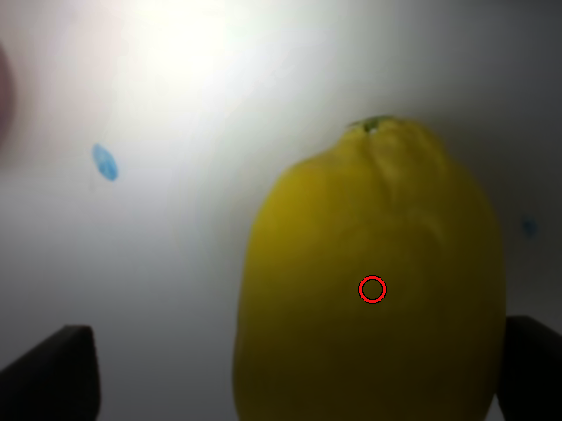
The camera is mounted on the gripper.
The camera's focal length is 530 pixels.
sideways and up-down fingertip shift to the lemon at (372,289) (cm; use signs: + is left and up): [-1, 2]
